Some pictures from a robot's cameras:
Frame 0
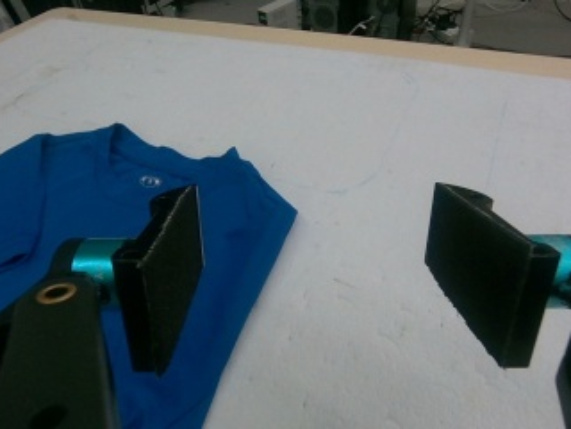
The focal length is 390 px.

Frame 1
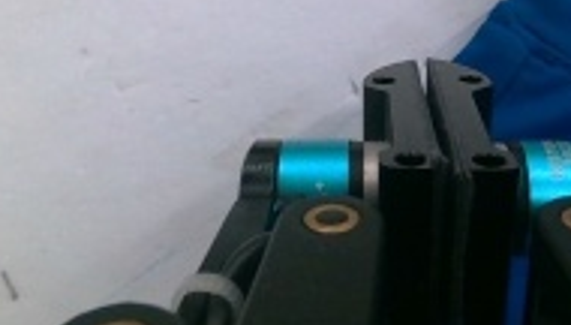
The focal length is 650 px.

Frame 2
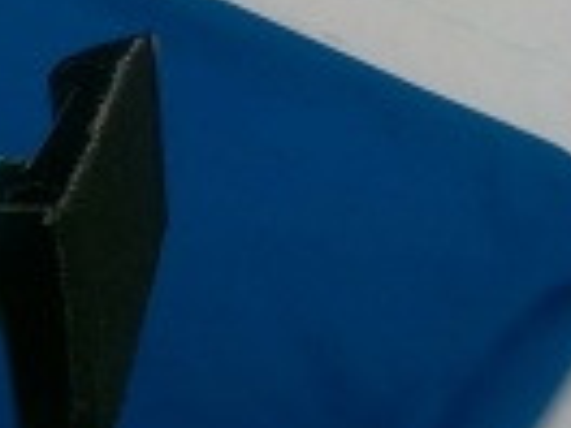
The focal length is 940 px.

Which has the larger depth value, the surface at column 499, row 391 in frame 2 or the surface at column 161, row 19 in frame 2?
The surface at column 161, row 19 in frame 2
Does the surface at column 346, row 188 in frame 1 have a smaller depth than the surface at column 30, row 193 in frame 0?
Yes
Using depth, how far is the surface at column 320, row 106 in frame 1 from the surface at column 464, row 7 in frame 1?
36 mm
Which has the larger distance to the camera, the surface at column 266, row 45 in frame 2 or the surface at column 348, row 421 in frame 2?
The surface at column 266, row 45 in frame 2
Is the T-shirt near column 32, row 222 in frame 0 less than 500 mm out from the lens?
Yes
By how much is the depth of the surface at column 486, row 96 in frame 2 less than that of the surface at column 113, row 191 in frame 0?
47 mm
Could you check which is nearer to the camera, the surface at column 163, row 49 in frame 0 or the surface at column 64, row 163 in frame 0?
The surface at column 64, row 163 in frame 0
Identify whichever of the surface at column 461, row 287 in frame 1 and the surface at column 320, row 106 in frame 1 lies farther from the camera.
The surface at column 320, row 106 in frame 1
